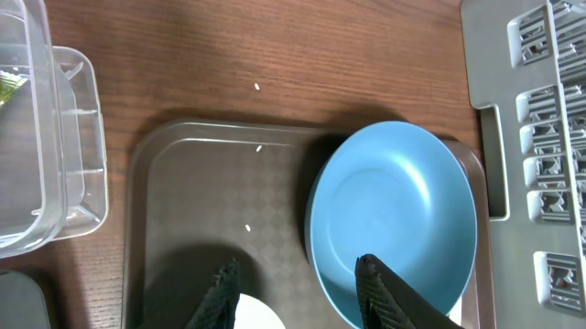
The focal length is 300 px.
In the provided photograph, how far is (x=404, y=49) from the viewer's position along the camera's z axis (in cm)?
37.6

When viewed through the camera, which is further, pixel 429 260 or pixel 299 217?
pixel 429 260

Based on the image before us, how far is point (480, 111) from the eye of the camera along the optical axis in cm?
40.8

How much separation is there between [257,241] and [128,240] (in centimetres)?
10.3

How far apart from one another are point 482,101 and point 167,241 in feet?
1.37

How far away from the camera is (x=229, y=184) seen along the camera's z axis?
26.4 centimetres

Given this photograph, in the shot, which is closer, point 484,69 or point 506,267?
point 506,267

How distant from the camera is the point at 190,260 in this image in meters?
0.24

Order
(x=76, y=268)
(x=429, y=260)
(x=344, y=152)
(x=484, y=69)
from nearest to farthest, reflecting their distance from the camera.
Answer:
(x=76, y=268), (x=344, y=152), (x=429, y=260), (x=484, y=69)

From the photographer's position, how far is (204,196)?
0.26 meters

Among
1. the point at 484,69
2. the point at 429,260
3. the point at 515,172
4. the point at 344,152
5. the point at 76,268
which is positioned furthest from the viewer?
the point at 484,69

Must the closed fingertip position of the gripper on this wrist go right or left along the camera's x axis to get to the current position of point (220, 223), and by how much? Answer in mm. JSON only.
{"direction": "left", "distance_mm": 64}

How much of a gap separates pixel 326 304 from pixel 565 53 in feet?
1.22

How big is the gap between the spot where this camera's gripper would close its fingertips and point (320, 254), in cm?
20.0

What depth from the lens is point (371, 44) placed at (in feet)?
1.16

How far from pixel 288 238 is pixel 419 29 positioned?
0.32 metres

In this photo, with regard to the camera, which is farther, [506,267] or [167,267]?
[506,267]

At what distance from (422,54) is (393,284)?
0.39m

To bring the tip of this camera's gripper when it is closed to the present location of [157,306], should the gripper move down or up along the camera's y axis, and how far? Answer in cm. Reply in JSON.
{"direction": "down", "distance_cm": 7.7}

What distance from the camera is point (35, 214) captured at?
8.21 inches

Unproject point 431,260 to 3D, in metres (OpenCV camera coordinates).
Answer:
(0.151, 0.106, 0.328)

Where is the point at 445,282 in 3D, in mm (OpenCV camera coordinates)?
(158, 124, 311)

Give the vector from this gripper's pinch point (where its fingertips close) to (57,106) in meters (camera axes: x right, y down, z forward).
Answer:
(-0.111, -0.061, 0.043)

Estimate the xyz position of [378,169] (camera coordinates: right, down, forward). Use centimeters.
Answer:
(9.2, 0.5, 32.8)

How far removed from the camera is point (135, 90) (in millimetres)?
245

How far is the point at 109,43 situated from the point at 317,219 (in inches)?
9.34

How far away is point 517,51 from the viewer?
1.190 feet
